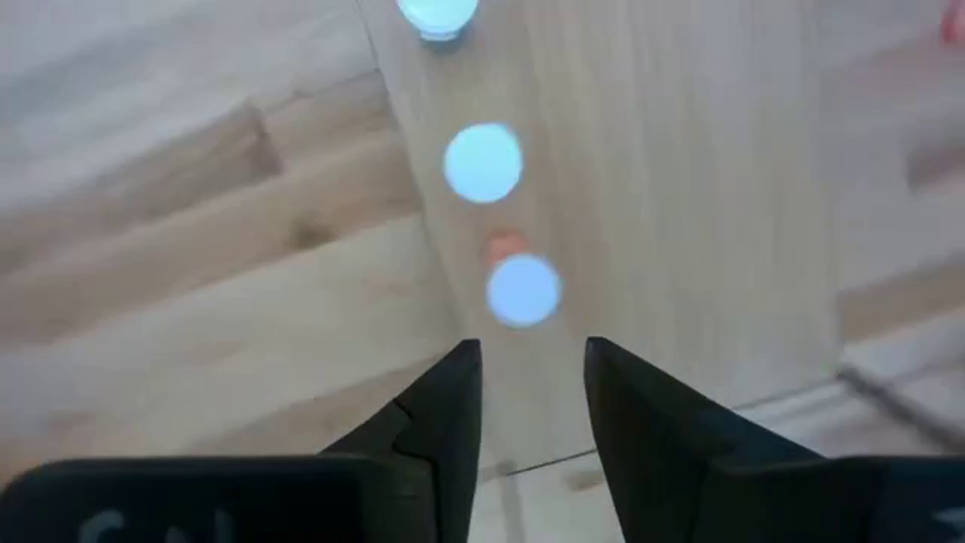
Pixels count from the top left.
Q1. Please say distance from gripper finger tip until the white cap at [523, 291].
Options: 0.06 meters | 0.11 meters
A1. 0.06 meters

